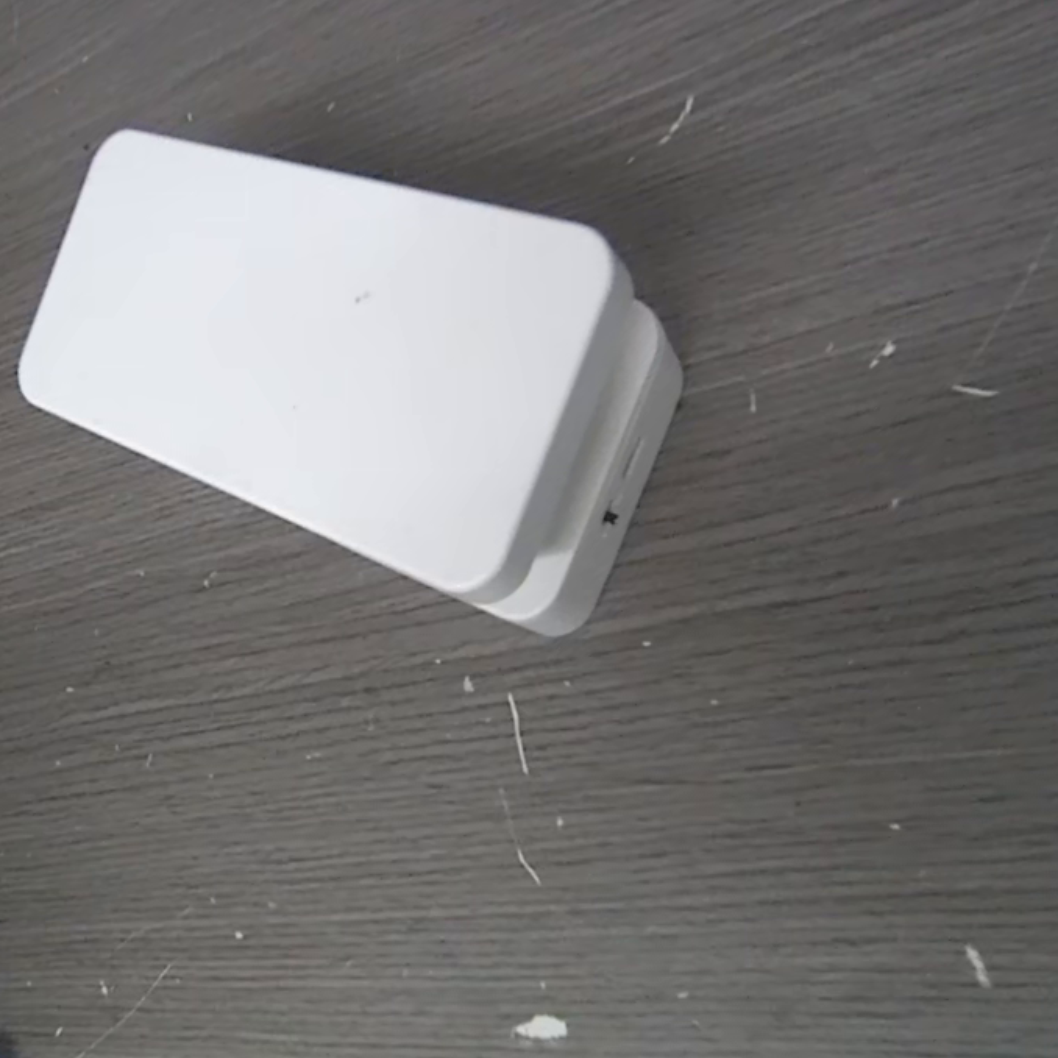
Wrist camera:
Question: Tell me how wide the white box is. I need it in cm.
Answer: 7 centimetres

Question: I'd like the real length of the white box, please. I need it in cm.
Answer: 15 centimetres

